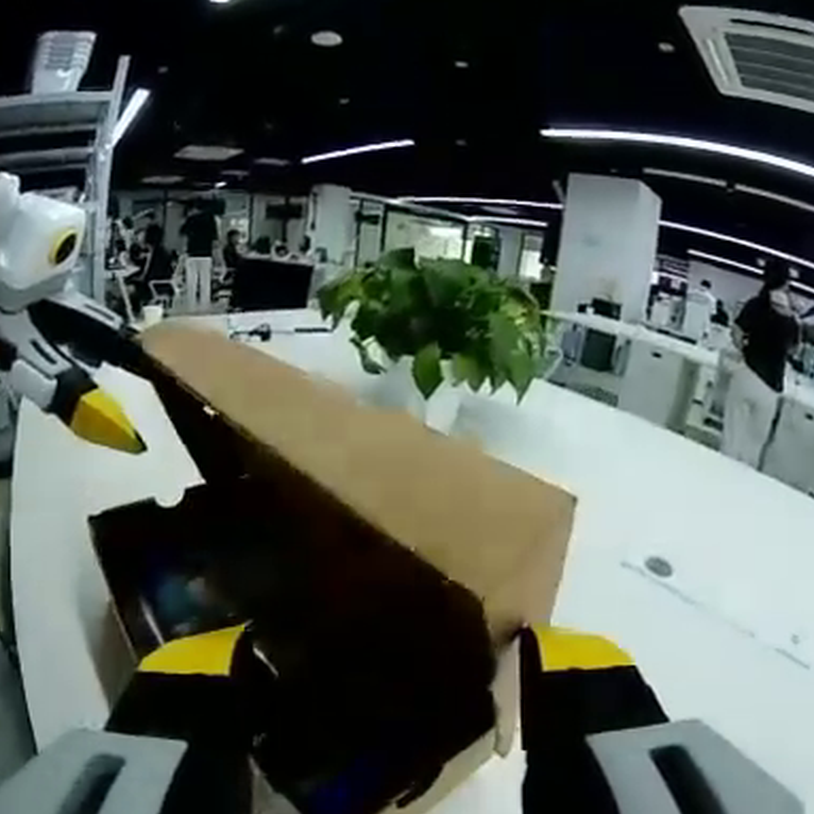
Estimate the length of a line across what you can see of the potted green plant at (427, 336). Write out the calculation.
Real span ≈ 22.1 cm
Edge pixels: (393, 375), (487, 270)
Apparent span = sqrt((487 - 393)^2 + (375 - 270)^2) = 141 px
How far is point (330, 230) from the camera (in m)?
5.873
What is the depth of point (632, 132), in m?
2.830
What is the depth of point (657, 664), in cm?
31.0
